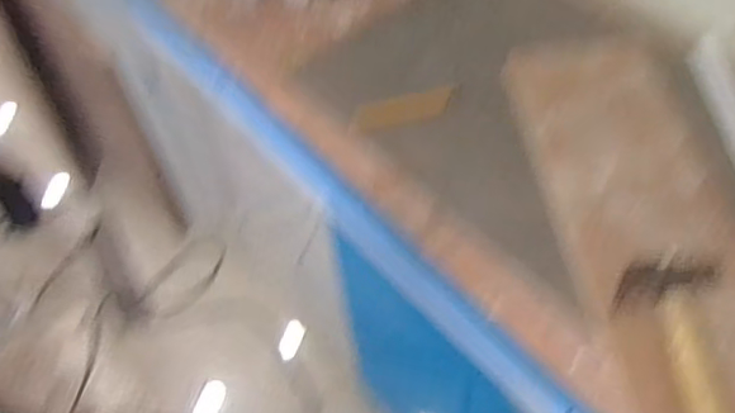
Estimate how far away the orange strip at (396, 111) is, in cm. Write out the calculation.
Opposite edges: (351, 121), (451, 97)
Physical span ≈ 14.6 cm
Span in the image = √((451 - 351)² + (121 - 97)²) = 103 px
Focal length ≈ 710 px
Distance = focal length · physical span / span in the image = 710 · 14.6 / 103 = 100.6 cm
